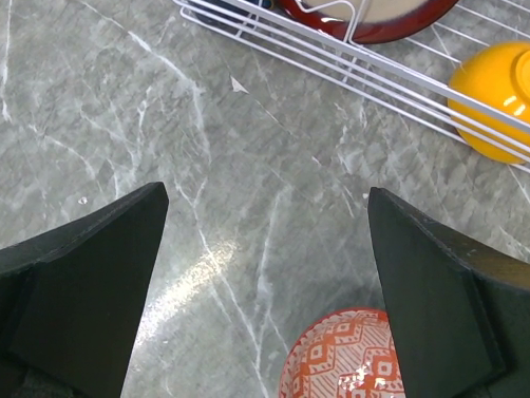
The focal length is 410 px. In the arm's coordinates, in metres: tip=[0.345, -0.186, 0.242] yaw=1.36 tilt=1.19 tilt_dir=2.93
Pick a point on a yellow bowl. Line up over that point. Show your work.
Yellow bowl: pixel (527, 80)
Where the gripper would land: (272, 245)
Error right in the image ~ 0.201 m
Error up in the image ~ 0.125 m
Image right, in the arm's axes = (cos(yaw), sin(yaw)) = (cos(1.36), sin(1.36)) = (0.209, 0.978)
Image up, in the arm's axes = (-sin(yaw), cos(yaw)) = (-0.978, 0.209)
Move = error right * image right + error up * image up = 0.201 * (0.209, 0.978) + 0.125 * (-0.978, 0.209) = (-0.080, 0.223) m
Target = tip + move = (0.345, -0.186) + (-0.080, 0.223) = (0.265, 0.037) m
Distance to move = sqrt((-0.080)**2 + 0.223**2) = 0.237 m
Lined up before moving (within 0.02 m)? 0.237 >= 0.02, so no
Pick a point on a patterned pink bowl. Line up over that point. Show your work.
Patterned pink bowl: pixel (343, 358)
Where the gripper would land: (272, 245)
Error right in the image ~ 0.053 m
Error up in the image ~ -0.081 m
Image right, in the arm's axes = (cos(yaw), sin(yaw)) = (cos(1.36), sin(1.36)) = (0.209, 0.978)
Image up, in the arm's axes = (-sin(yaw), cos(yaw)) = (-0.978, 0.209)
Move = error right * image right + error up * image up = 0.053 * (0.209, 0.978) + (-0.081) * (-0.978, 0.209) = (0.090, 0.035) m
Target = tip + move = (0.345, -0.186) + (0.090, 0.035) = (0.435, -0.151) m
Distance to move = sqrt(0.090**2 + 0.035**2) = 0.097 m
Lined up before moving (within 0.02 m)? 0.097 >= 0.02, so no
